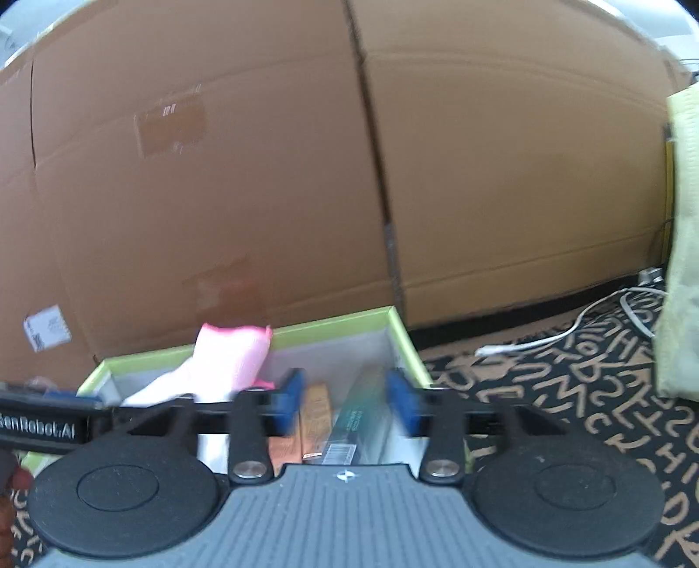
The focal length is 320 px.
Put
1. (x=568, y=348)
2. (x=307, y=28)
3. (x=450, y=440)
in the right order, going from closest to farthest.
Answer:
(x=450, y=440), (x=307, y=28), (x=568, y=348)

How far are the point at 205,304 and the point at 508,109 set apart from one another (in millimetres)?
363

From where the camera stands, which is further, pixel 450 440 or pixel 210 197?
pixel 210 197

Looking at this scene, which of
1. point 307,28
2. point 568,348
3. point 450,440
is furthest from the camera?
point 568,348

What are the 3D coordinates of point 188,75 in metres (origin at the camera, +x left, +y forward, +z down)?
(0.135, 0.211, -0.192)

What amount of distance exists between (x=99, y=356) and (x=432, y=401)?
349 mm

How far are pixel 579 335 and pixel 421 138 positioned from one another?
276mm

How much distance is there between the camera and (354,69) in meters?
0.24

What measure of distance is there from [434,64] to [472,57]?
1.91 inches

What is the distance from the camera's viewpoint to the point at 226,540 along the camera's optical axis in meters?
0.04

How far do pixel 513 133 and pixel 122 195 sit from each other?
0.39 metres

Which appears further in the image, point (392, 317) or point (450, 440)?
point (392, 317)

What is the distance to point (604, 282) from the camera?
1.208 feet

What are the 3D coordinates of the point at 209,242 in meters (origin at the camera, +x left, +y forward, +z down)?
(0.119, 0.268, -0.047)

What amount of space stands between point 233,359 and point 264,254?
0.10 m

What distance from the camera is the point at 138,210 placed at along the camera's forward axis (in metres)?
0.24

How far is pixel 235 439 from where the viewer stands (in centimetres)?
6.7

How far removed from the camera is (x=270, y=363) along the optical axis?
260 mm

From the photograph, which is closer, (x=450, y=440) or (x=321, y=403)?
(x=450, y=440)

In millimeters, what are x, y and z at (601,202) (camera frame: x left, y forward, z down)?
(-345, 322, -126)

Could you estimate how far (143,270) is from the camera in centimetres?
26.2

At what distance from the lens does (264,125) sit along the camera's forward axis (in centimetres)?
24.3

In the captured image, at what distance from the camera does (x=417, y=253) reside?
1.004 ft
